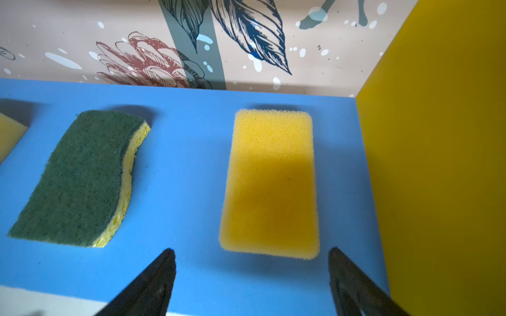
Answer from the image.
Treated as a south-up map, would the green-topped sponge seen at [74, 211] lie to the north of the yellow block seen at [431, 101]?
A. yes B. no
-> A
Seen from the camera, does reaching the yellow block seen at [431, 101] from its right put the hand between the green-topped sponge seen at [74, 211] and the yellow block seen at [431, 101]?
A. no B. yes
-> A
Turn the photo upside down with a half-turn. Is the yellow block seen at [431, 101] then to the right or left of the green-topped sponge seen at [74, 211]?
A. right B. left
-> B
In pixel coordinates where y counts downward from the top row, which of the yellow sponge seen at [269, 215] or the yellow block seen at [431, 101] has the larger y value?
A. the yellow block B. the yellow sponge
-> B
